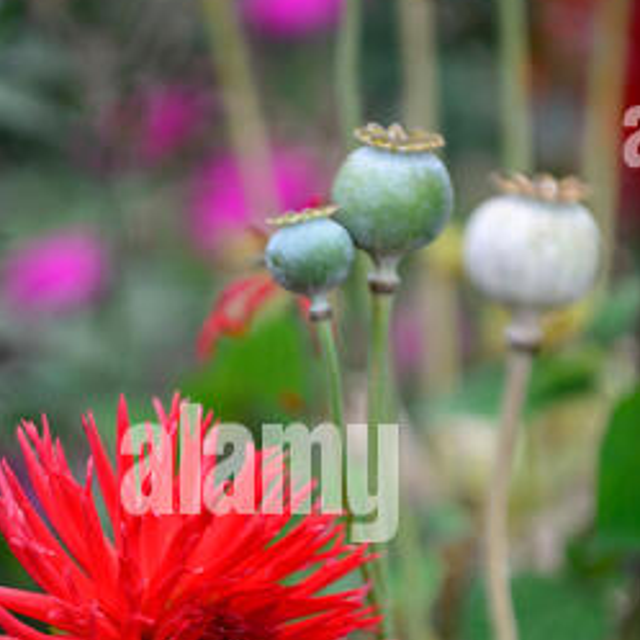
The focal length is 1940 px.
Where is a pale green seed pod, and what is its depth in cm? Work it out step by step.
Pixel: (394, 191)
Edges: (386, 258), (399, 127)
Size in pixels = √((399 − 386)² + (258 − 127)²) = 132 px
True size ≈ 3.6 cm
Depth = focal length × true size ÷ size in pixels = 1940 × 3.6 ÷ 132 = 52.9 cm
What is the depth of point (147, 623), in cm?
52.3
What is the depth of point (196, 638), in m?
0.527
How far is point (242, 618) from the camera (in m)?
0.535
